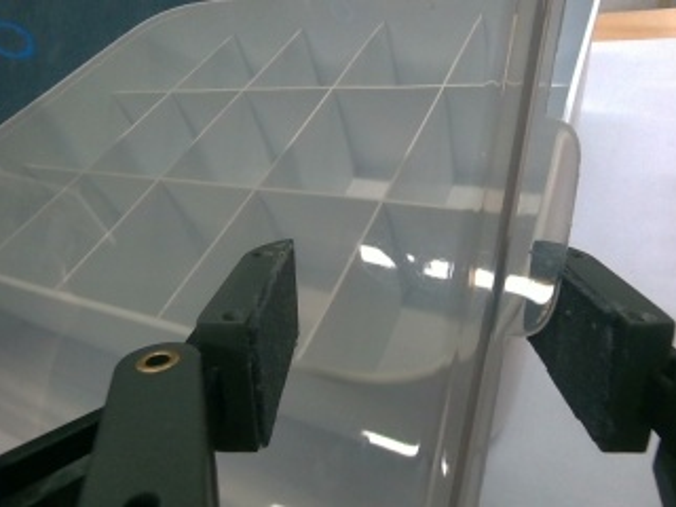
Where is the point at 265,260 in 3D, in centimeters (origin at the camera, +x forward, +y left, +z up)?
(9.4, 1.4, -0.1)

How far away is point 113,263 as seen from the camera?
0.731 feet

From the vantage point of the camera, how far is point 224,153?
0.269m

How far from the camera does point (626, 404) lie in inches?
2.72

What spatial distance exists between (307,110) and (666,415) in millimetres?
234

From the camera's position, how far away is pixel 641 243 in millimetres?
189

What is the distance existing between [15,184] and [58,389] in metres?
0.130

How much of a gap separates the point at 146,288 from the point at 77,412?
0.218ft

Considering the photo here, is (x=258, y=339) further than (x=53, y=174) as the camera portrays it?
No

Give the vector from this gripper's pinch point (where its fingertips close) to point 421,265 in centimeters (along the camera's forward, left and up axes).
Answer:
(7.7, -1.6, 0.2)

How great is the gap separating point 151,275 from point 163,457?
197 mm

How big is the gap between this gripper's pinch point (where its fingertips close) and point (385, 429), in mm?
43

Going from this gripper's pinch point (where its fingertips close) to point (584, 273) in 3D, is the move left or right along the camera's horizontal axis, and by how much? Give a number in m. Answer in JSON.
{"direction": "right", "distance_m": 0.027}

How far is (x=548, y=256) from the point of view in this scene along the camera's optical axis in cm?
8.4

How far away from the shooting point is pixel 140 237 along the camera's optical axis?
0.234 metres

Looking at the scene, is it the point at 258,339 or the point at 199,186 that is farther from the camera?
the point at 199,186

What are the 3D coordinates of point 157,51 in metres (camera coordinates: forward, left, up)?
(0.358, 0.136, 0.153)

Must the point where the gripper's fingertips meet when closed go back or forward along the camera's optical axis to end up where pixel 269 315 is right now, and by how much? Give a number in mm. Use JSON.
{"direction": "back", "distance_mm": 30}

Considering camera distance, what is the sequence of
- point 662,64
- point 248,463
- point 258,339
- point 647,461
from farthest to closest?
point 662,64
point 248,463
point 647,461
point 258,339

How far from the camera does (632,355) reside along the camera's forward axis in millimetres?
67

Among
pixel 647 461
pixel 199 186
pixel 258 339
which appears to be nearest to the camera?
pixel 258 339

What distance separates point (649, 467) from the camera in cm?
13.7

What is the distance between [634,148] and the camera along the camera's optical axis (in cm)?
22.6

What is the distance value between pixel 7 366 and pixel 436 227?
249mm

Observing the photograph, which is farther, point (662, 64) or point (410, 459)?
point (662, 64)

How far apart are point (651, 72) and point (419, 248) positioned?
0.208 m

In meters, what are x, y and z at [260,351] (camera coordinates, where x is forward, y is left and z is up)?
(0.075, 0.012, -0.016)
